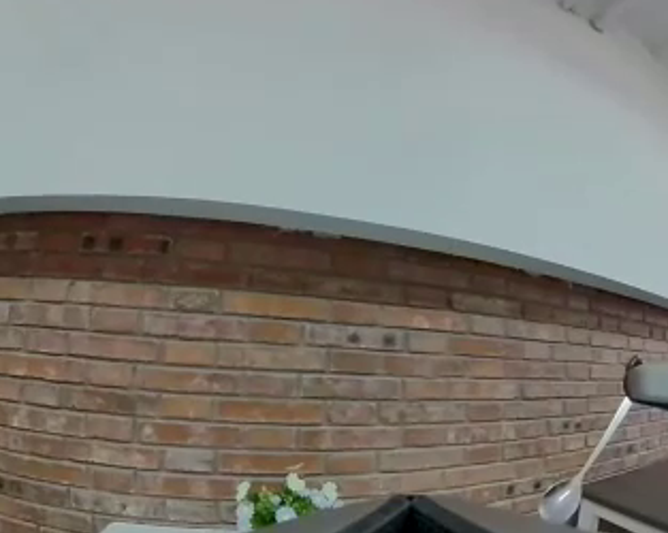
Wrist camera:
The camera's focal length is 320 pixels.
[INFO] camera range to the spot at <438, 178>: 701 millimetres
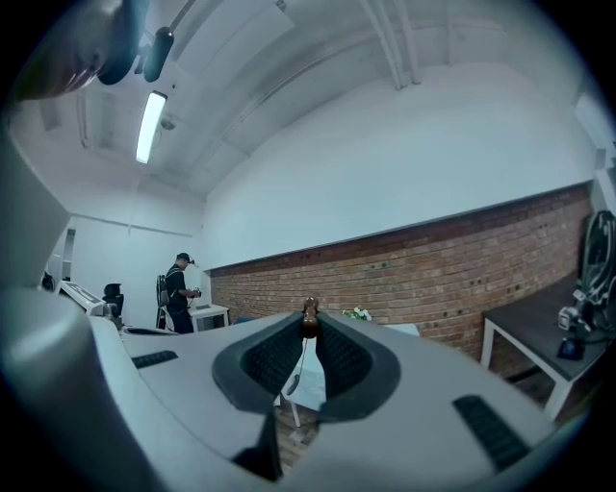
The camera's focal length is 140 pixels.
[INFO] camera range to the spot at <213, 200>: 2564 millimetres
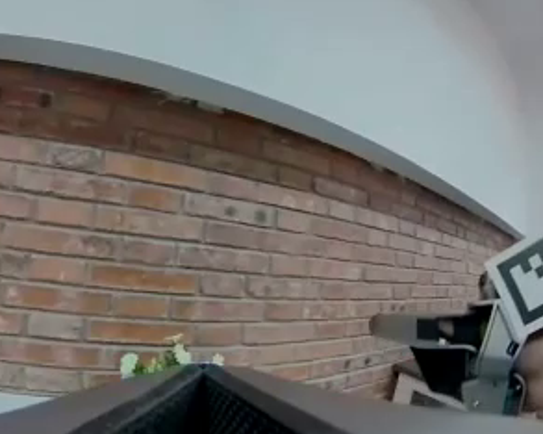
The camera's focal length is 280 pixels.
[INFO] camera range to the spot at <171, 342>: 545 millimetres
